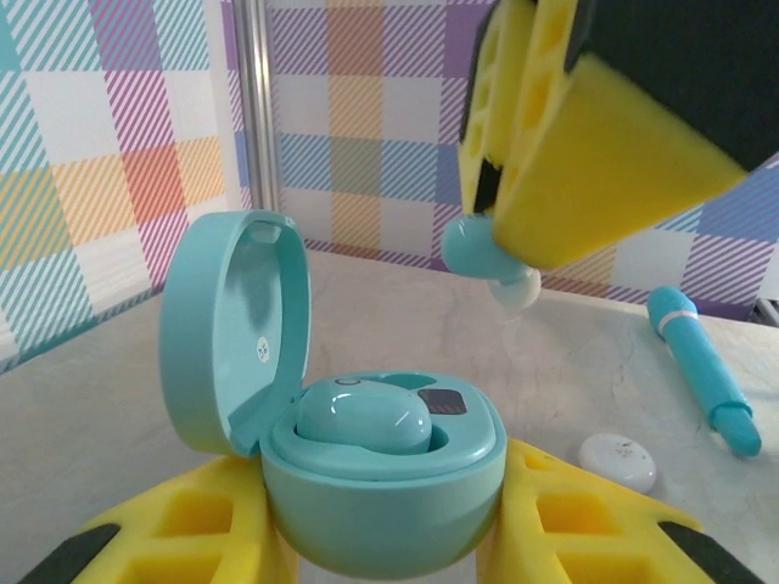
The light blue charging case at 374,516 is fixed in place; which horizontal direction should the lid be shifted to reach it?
Right
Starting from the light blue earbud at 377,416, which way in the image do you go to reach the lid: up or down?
Up
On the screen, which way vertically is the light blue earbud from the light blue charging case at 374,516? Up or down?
Up
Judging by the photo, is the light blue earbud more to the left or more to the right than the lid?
Right
